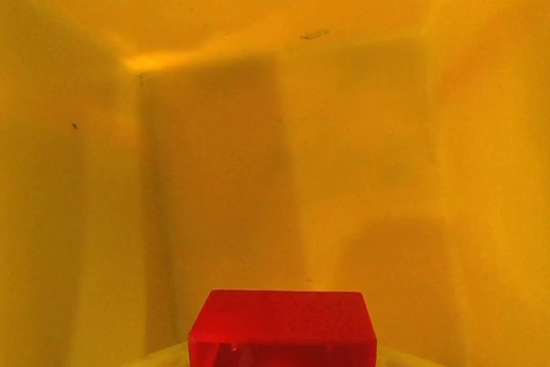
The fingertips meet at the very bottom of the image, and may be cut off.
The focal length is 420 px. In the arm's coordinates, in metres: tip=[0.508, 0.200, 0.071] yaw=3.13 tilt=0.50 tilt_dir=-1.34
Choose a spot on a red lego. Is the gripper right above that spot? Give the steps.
Red lego: at (284, 359)
Going straight down, the gripper lands at: (284, 364)
Offset right in the picture ≈ 0.003 m
Offset up in the picture ≈ 0.009 m
Picture right, in the arm's axes = (cos(yaw), sin(yaw)) = (cos(3.13), sin(3.13)) = (-1.000, 0.012)
Picture up, in the arm's axes = (-sin(yaw), cos(yaw)) = (-0.012, -1.000)
Move = offset right * picture right + offset up * picture up = 0.003 * (-1.000, 0.012) + 0.009 * (-0.012, -1.000) = (-0.003, -0.009) m
Target = tip + move = (0.508, 0.200) + (-0.003, -0.009) = (0.505, 0.191) m
Distance to move = sqrt((-0.003)^2 + (-0.009)^2) = 0.009 m
Lined up (within 0.02 m)? 0.009 < 0.02, so yes
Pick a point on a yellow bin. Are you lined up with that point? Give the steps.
Yellow bin: at (384, 121)
Going straight down, the gripper lands at: (284, 364)
Offset right in the picture ≈ 0.026 m
Offset up in the picture ≈ 0.066 m
Picture right, in the arm's axes = (cos(yaw), sin(yaw)) = (cos(3.13), sin(3.13)) = (-1.000, 0.012)
Picture up, in the arm's axes = (-sin(yaw), cos(yaw)) = (-0.012, -1.000)
Move = offset right * picture right + offset up * picture up = 0.026 * (-1.000, 0.012) + 0.066 * (-0.012, -1.000) = (-0.027, -0.066) m
Target = tip + move = (0.508, 0.200) + (-0.027, -0.066) = (0.481, 0.134) m
Distance to move = sqrt((-0.027)^2 + (-0.066)^2) = 0.071 m
Lined up (within 0.02 m)? 0.071 >= 0.02, so no
